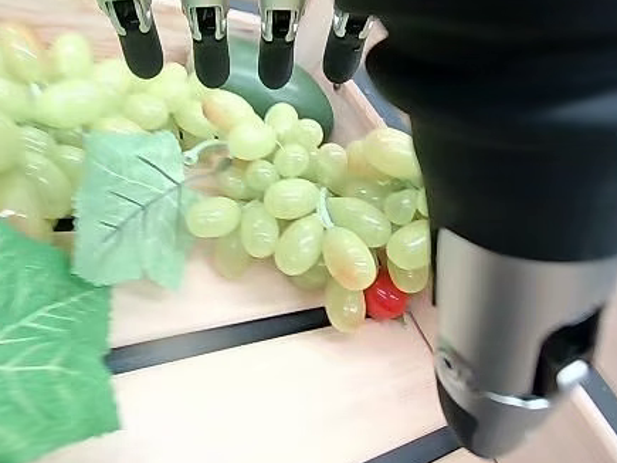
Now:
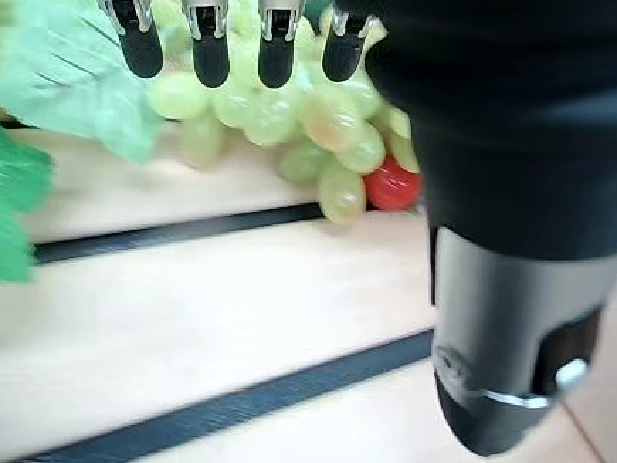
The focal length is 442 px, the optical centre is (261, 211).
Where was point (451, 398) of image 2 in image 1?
on the gripper
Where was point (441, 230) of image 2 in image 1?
on the gripper
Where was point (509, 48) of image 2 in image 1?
on the gripper
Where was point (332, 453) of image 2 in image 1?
out of view
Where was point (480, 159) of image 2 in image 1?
on the gripper
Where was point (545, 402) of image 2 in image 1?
on the gripper
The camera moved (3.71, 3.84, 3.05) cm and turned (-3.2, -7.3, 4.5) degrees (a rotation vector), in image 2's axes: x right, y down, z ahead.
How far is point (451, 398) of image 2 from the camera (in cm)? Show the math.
Match in image 1: it moves with the camera, so can't triangulate
Depth by eye: about 8.3 cm
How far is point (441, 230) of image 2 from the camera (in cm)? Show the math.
Match in image 1: it moves with the camera, so can't triangulate
Depth by eye: about 7.0 cm
